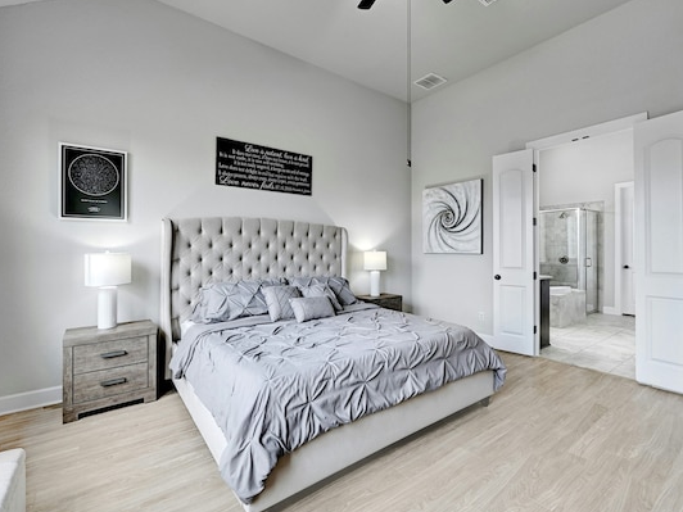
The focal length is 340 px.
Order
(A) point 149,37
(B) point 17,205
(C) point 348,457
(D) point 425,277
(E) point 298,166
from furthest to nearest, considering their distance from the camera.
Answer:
1. (D) point 425,277
2. (E) point 298,166
3. (A) point 149,37
4. (B) point 17,205
5. (C) point 348,457

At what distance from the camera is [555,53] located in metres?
3.71

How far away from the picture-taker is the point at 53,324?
275 centimetres

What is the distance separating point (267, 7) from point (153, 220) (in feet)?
7.53

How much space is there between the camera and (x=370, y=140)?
479 centimetres

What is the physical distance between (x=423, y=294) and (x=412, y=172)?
1.89 meters

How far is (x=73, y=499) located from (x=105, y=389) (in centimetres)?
98

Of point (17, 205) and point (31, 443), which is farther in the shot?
point (17, 205)

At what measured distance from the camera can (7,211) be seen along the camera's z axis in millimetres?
2568

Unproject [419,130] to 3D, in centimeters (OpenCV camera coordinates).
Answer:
(119, -193, 517)

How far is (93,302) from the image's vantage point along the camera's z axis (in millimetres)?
2896

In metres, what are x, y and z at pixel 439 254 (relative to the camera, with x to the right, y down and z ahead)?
(1.42, -0.02, 4.90)

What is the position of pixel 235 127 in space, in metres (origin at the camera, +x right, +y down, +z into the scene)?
(-1.12, -1.37, 3.60)

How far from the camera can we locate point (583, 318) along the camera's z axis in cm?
571

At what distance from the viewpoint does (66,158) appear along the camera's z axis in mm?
2762

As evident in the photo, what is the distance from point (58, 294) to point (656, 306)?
506 centimetres

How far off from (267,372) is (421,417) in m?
1.09

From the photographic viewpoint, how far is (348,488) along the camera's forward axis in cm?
180

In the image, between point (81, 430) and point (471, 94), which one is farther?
point (471, 94)

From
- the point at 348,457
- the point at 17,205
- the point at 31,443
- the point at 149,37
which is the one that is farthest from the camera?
the point at 149,37

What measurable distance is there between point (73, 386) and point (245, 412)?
1.73 m

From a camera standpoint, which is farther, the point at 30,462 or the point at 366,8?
the point at 366,8

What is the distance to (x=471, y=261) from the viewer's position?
454 cm
